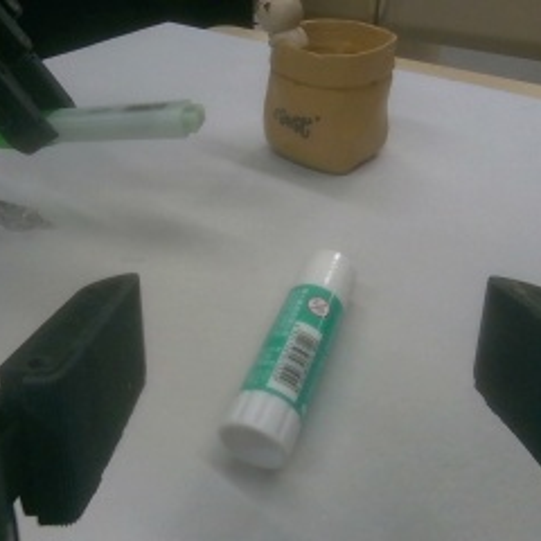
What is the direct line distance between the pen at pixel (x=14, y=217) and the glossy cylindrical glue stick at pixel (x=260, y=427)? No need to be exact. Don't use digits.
Nine inches.
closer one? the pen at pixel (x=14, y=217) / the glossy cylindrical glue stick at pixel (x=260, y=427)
The glossy cylindrical glue stick.
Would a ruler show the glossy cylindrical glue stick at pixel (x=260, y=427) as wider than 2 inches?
No.
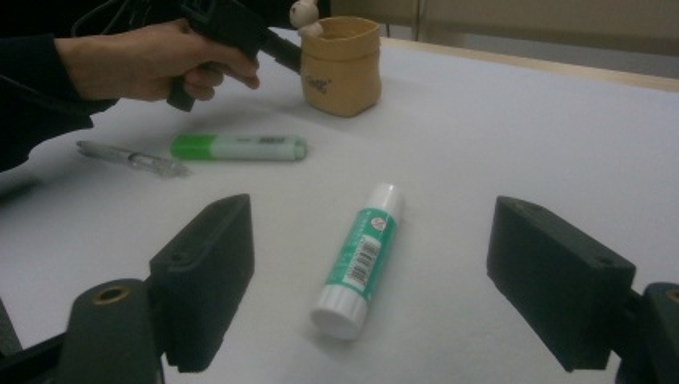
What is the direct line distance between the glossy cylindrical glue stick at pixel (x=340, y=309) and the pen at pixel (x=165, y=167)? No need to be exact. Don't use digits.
Nine inches.
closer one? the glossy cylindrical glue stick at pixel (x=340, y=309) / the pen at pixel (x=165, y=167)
The glossy cylindrical glue stick.
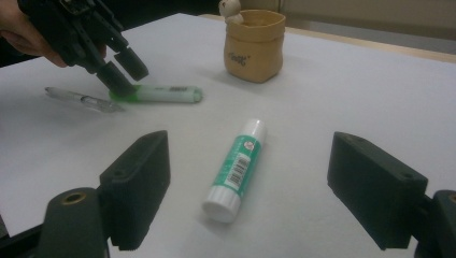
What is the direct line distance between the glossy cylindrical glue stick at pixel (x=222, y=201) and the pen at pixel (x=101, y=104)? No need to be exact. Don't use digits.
Nine inches.
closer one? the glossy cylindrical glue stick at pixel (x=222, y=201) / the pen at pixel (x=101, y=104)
The glossy cylindrical glue stick.
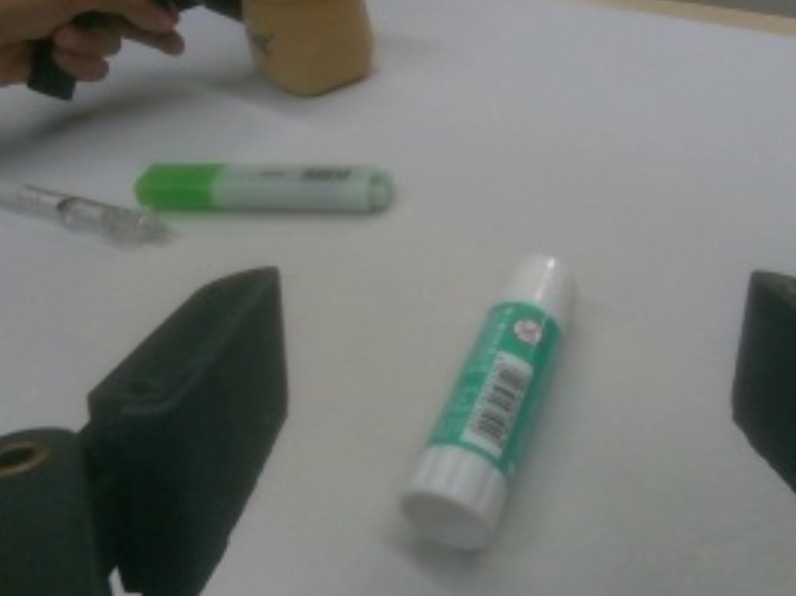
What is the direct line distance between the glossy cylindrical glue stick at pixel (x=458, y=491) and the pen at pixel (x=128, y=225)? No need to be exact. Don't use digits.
Nine inches.
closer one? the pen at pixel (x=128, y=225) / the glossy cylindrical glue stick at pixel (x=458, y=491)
The glossy cylindrical glue stick.
